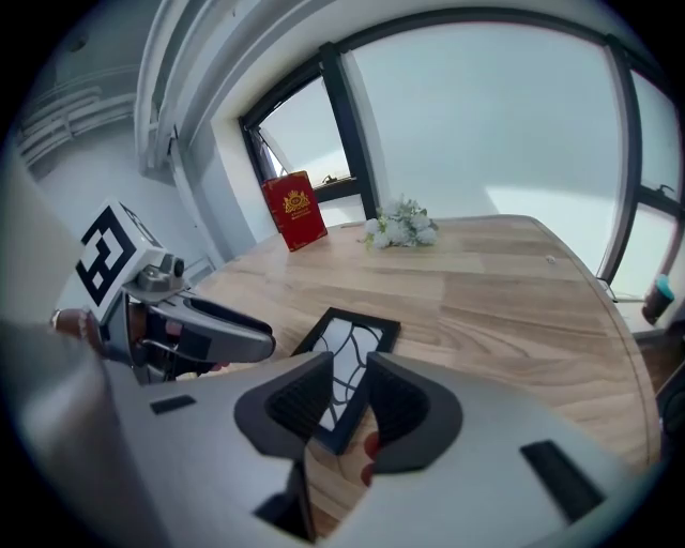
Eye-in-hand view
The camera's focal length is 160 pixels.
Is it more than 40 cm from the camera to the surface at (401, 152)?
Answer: Yes
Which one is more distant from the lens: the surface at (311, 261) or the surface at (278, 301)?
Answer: The surface at (311, 261)
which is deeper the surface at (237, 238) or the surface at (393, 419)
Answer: The surface at (237, 238)
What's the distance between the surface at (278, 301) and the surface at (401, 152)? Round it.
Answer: 95 cm
